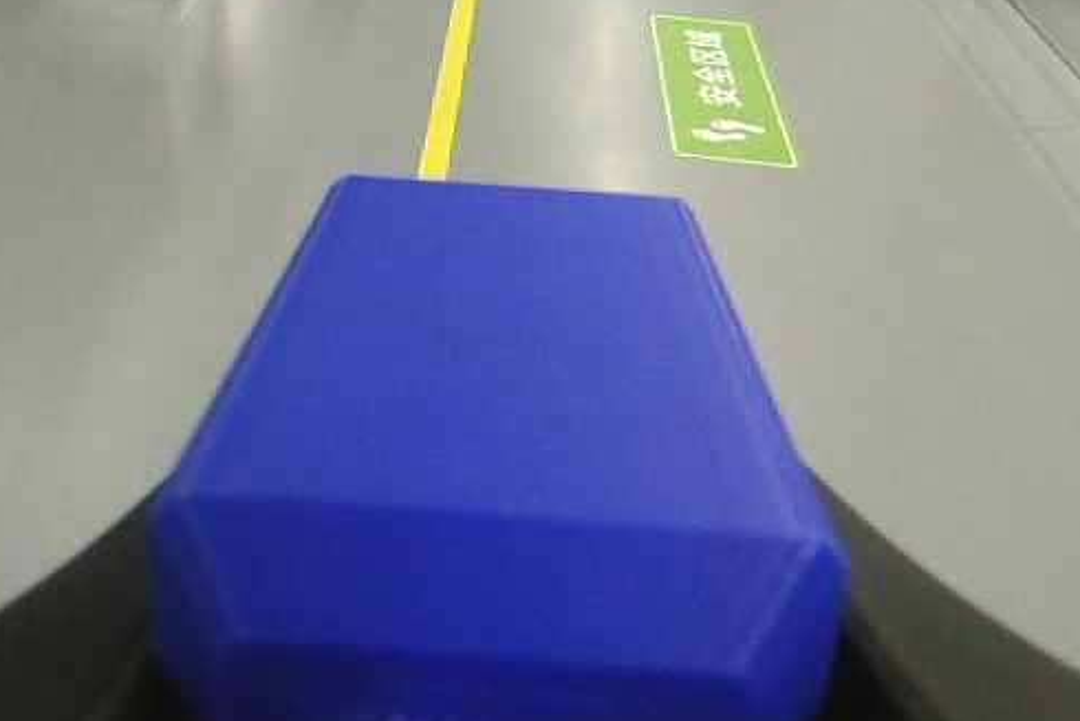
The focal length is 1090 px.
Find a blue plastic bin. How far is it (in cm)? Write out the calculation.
Pixel: (490, 530)
Endpoints: (168, 481), (812, 481)
Apparent size = 812 - 168 = 644 px
Real size ≈ 4.8 cm
Distance = focal length · real size / apparent size = 1090 · 4.8 / 644 = 8.1 cm
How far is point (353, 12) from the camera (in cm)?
270.6
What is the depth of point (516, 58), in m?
2.585
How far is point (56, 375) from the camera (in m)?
1.547
